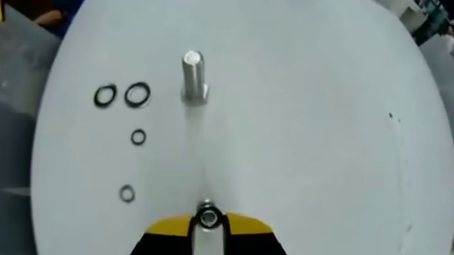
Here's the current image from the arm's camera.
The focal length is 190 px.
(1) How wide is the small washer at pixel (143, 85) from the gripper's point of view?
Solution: It's about 3.5 cm across.
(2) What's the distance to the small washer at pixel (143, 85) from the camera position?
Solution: It's roughly 22.3 cm from the lens.
